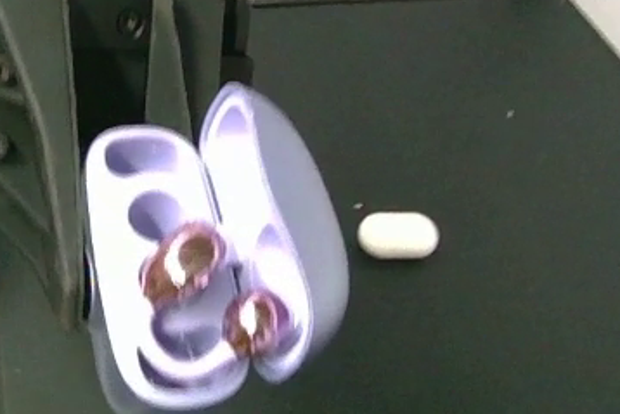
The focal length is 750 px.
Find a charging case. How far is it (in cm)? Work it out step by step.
Location: (239, 182)
Opposite edges: (92, 290), (330, 206)
Span in pixels = sqrt((330 - 92)^2 + (290 - 206)^2) = 252 px
Real span: about 4.9 cm
Distance from the camera = focal length * real span / span in pixels = 750 * 4.9 / 252 = 14.6 cm
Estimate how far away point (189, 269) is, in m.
0.136
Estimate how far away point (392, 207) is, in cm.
66.4
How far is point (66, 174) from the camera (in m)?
0.166
